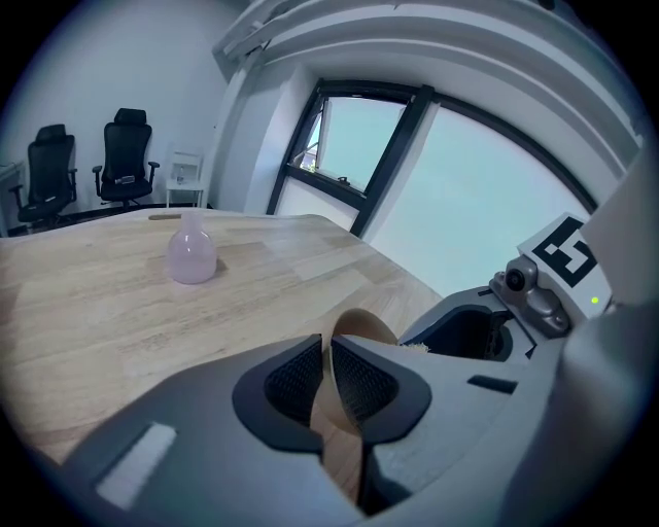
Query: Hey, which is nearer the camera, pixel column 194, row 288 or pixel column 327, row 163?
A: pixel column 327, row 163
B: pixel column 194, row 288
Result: B
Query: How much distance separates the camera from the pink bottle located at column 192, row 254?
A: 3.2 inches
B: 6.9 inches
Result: B
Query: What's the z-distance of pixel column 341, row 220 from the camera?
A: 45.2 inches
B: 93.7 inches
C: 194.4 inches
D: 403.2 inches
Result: A
